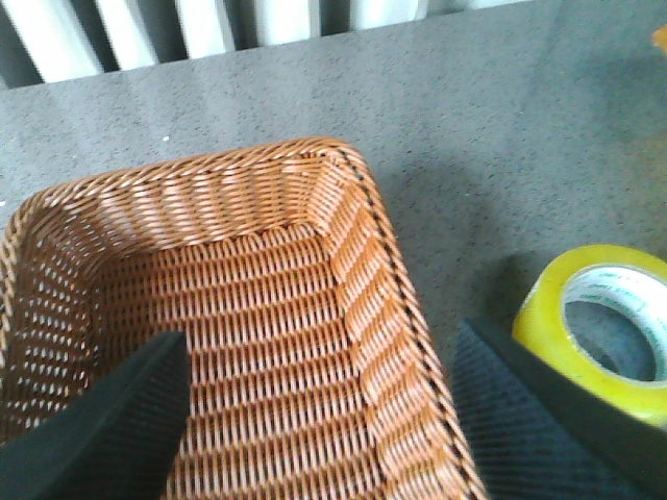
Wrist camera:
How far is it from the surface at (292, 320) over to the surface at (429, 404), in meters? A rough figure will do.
About 0.12 meters, straight-line.
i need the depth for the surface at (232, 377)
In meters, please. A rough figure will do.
0.33 meters, roughly.
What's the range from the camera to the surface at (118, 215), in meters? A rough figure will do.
0.37 meters from the camera.
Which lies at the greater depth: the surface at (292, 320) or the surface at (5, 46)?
The surface at (5, 46) is further.
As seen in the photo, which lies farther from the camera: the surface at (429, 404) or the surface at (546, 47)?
That's the surface at (546, 47).
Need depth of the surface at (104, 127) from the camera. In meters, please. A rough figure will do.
Maybe 0.48 meters.
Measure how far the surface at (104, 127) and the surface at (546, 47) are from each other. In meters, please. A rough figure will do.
I get 0.46 meters.
